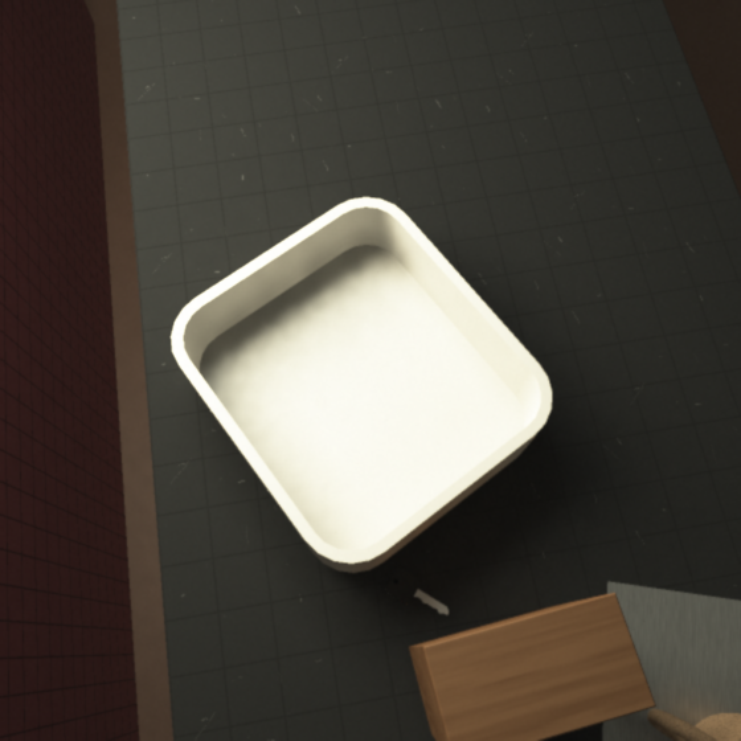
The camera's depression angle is 70 degrees.
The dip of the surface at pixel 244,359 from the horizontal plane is 0 degrees.
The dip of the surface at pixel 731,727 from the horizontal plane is 89 degrees.
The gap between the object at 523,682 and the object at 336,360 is 61mm.
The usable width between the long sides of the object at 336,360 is 193mm.
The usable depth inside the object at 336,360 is 61mm.
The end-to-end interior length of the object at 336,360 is 218mm.
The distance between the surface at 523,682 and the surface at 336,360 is 299mm.
